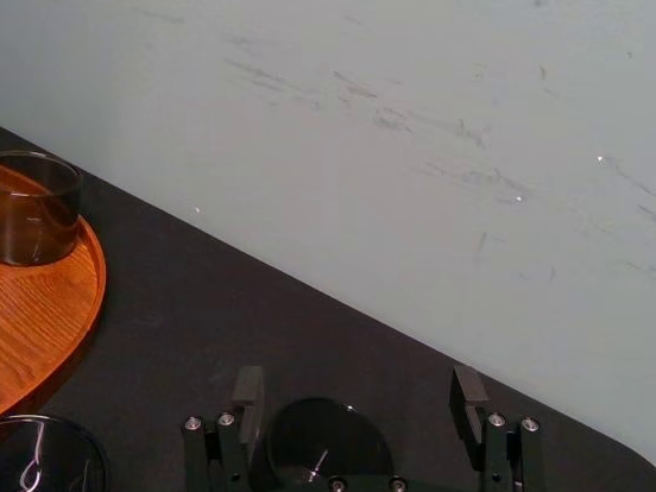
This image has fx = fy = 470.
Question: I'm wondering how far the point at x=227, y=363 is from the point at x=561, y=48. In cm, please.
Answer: Approx. 33cm.

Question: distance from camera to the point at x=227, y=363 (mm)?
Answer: Approx. 328mm.

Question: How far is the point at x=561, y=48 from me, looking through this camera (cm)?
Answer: Approx. 33cm.

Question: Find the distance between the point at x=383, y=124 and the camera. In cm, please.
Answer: Approx. 39cm.

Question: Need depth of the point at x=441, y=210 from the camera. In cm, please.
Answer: Approx. 39cm.

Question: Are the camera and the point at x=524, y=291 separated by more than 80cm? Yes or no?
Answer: No.

